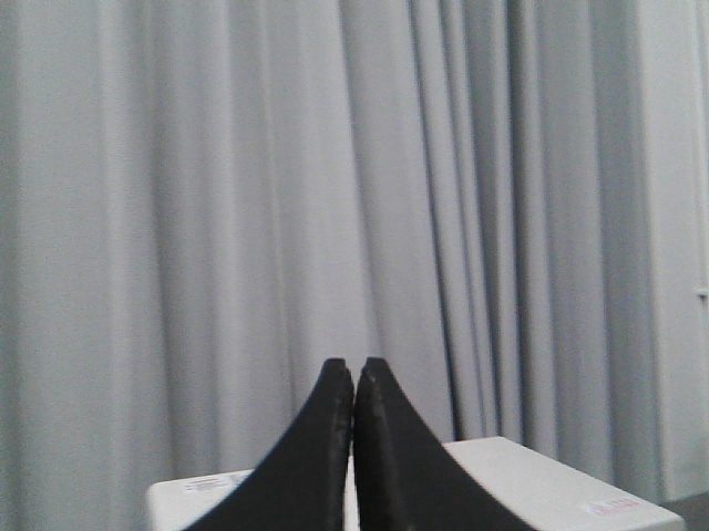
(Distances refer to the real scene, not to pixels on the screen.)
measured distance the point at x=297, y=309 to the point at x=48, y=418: 28.8 centimeters
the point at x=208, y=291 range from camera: 64.9 centimeters
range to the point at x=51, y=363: 57.6 centimeters
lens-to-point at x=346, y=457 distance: 7.7 centimeters
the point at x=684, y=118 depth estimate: 97.3 centimeters
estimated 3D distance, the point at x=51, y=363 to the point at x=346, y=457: 59.8 centimeters
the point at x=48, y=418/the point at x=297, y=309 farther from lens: the point at x=297, y=309
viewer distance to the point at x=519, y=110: 84.1 centimeters
